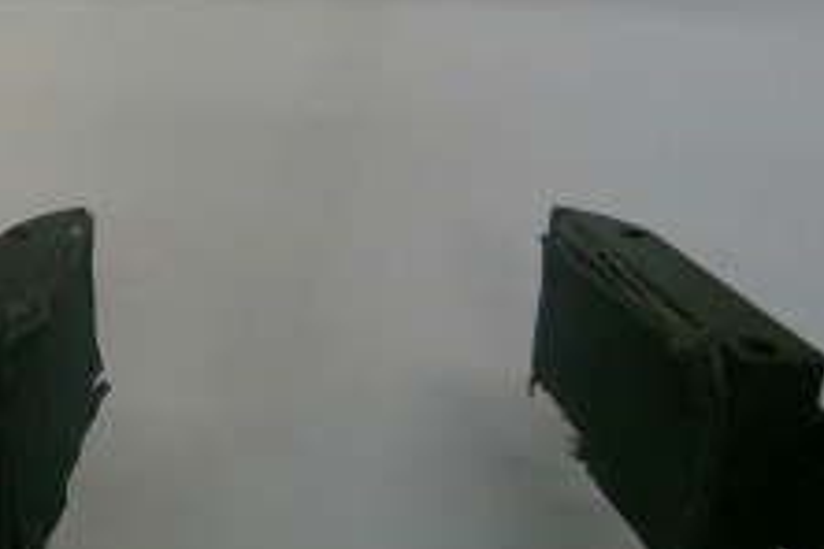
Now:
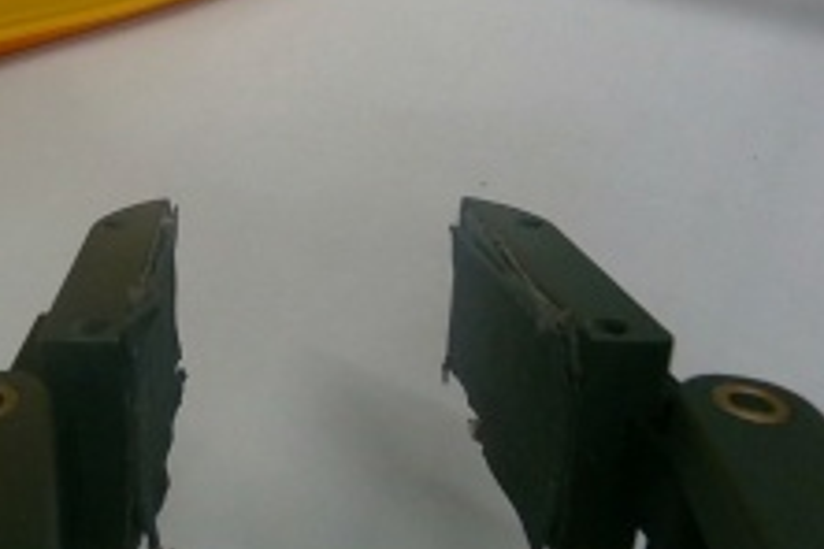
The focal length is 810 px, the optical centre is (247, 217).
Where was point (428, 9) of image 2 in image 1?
[3, 48]
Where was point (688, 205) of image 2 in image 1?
[270, 189]
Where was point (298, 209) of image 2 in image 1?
out of view
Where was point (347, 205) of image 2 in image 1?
out of view
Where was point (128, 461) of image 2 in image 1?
on the gripper
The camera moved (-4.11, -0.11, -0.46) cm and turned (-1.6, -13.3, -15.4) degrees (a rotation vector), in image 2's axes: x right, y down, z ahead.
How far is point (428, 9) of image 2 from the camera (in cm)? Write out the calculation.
In image 1: (3, 48)
Lens distortion: small
Without the rotation = (3, 48) rotated by (1.6, 13.3, 15.4) degrees = (249, -2)
Shift in x = 249 - 428 = -179 px
Pixels from centre = 249 - 247 = 2 px
Depth = (focal length · move right - pixels from centre · move ahead) / shift = (810 · (-4.11) - 2 · (-0.46)) / (-179) = (-3329.1 - (-0.92)) / (-179) = -3328.18 / (-179) = 18.6 cm
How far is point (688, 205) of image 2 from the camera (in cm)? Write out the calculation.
In image 1: (270, 189)
Lens distortion: small
Without the rotation = (270, 189) rotated by (1.6, 13.3, 15.4) degrees = (471, 198)
Shift in x = 471 - 688 = -217 px
Pixels from centre = 471 - 247 = 224 px
Depth = (focal length · move right - pixels from centre · move ahead) / shift = (810 · (-4.11) - 224 · (-0.46)) / (-217) = (-3329.1 - (-103.04)) / (-217) = -3226.06 / (-217) = 14.9 cm
